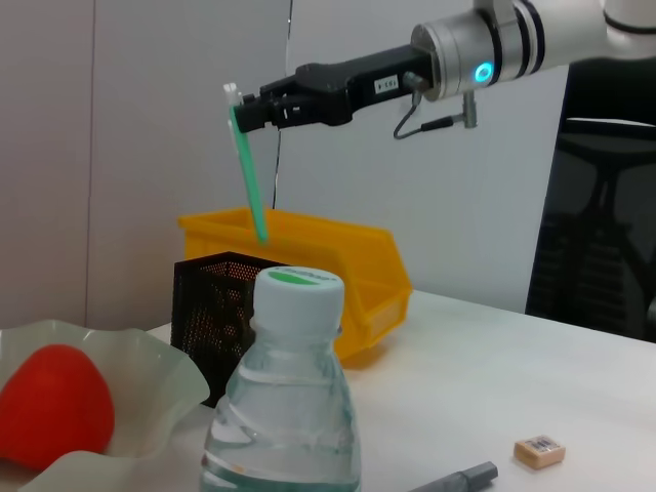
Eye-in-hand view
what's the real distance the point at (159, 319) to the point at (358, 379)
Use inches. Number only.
11.2
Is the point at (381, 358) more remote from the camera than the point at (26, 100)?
yes
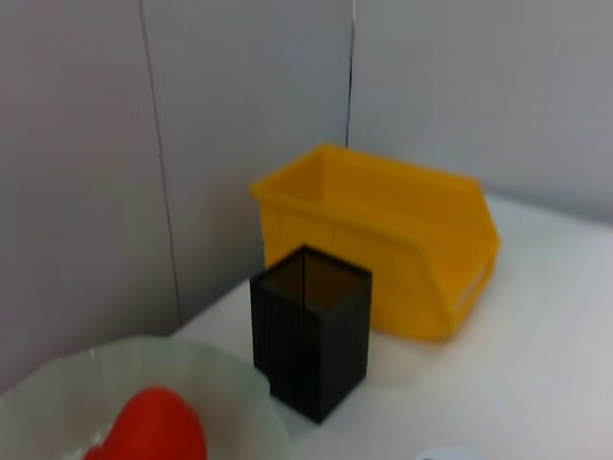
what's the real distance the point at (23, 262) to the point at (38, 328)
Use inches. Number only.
2.5
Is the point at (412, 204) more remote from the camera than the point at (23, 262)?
yes
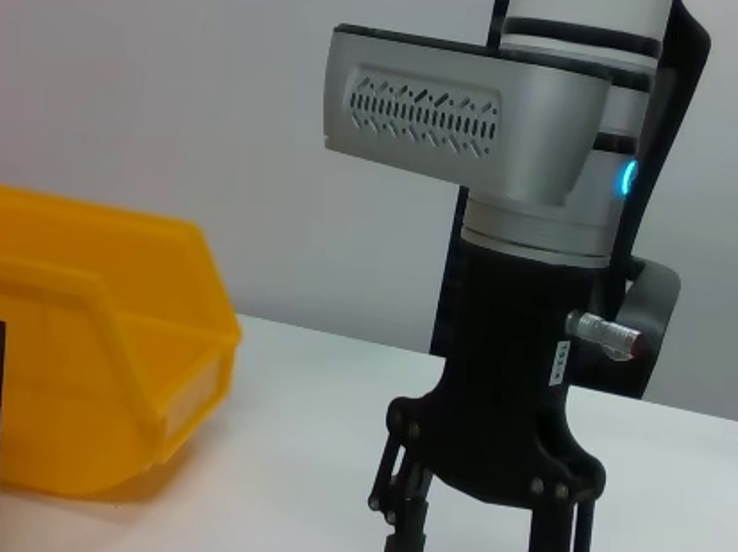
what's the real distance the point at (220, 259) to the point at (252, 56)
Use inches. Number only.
6.5
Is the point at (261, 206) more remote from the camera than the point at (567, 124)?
yes
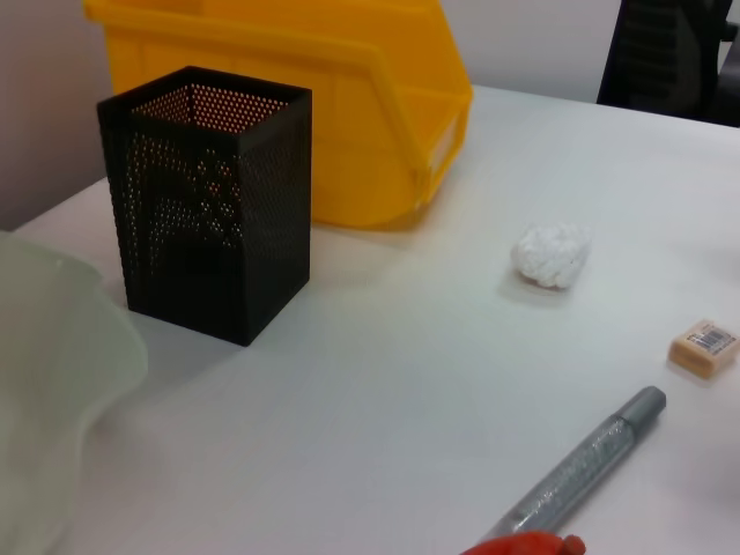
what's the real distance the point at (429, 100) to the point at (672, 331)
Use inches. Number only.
9.1
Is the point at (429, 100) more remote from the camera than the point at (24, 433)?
yes
